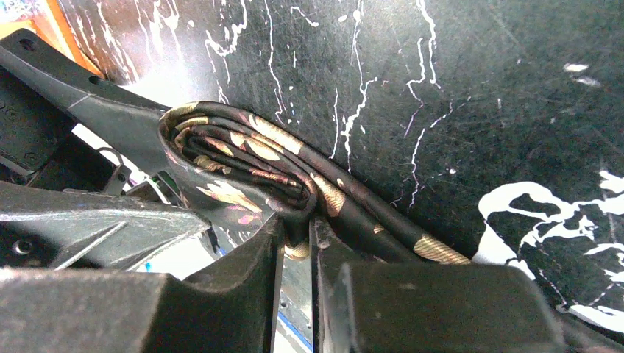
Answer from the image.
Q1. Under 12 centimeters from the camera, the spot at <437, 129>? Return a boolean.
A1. True

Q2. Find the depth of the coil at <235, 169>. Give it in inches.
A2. 6.0 inches.

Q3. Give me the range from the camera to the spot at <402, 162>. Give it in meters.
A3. 0.105 meters.

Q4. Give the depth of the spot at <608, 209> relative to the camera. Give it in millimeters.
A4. 69 millimeters.

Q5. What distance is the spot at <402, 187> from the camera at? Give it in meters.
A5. 0.111 meters.

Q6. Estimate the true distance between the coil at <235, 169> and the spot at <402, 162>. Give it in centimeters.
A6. 8.1 centimeters.

